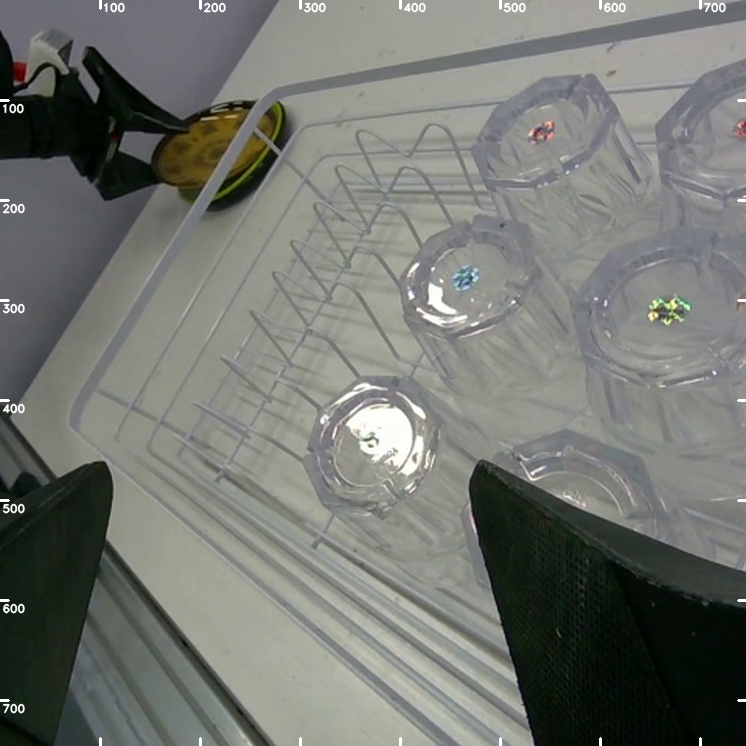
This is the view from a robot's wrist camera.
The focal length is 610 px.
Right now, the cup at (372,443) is 12 cm from the gripper tips.
